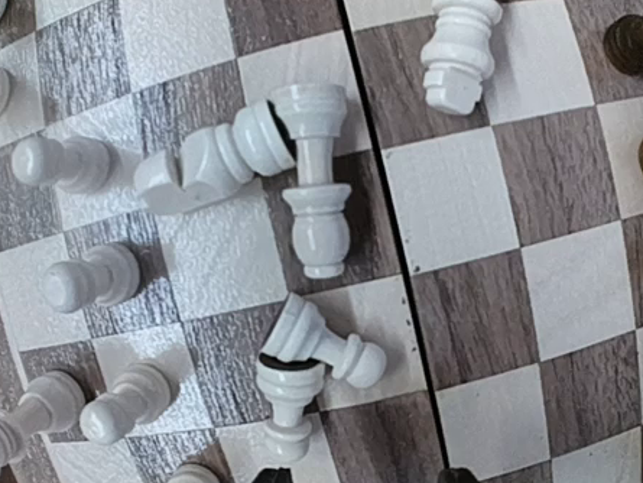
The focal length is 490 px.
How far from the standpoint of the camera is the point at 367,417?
12.0 centimetres

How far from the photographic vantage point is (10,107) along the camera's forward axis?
0.406 feet

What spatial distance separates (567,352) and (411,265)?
48mm

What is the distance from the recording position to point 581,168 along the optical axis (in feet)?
0.362

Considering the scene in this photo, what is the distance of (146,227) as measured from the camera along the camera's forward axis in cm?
12.2

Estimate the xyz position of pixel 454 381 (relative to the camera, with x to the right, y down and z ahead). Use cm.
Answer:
(3.3, 3.5, 11.7)

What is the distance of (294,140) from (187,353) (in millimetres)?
62

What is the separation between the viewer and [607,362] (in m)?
0.113

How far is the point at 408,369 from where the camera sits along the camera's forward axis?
0.118 m

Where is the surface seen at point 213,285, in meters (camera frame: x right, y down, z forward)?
(-0.027, 0.011, 0.121)

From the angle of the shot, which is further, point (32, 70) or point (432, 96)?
point (32, 70)

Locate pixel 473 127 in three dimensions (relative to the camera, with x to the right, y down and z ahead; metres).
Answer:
(0.036, -0.027, 0.112)

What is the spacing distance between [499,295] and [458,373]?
2.2 cm

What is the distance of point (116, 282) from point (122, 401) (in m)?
0.029

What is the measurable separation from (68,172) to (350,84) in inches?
2.81

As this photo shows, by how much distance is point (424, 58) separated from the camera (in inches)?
4.04

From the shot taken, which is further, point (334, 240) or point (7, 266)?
point (7, 266)

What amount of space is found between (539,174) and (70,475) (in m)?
0.165

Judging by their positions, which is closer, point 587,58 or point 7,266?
point 587,58

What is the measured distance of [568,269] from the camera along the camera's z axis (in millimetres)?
113

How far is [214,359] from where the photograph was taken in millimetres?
123
